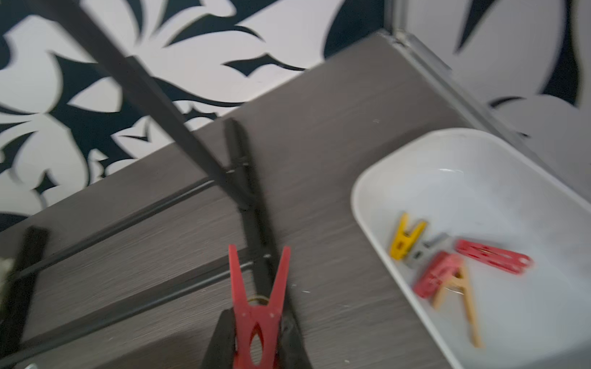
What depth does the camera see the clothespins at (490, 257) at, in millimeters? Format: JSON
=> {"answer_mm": 281}
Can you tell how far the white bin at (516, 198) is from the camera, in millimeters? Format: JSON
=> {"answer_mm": 293}
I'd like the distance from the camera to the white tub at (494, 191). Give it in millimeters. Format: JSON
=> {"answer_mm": 309}
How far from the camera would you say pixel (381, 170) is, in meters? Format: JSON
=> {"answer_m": 0.310}
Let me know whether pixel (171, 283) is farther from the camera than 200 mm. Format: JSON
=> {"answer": true}
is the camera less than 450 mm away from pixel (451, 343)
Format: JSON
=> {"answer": true}
